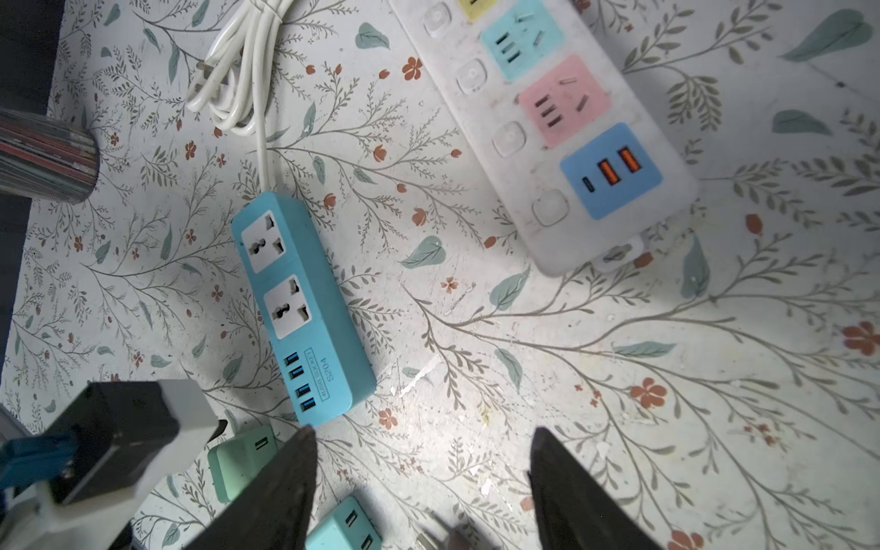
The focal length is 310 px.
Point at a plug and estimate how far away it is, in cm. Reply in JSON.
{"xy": [566, 100], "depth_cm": 16.0}
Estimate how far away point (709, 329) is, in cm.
16.1
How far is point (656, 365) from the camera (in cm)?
16.8
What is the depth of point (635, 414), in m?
0.171
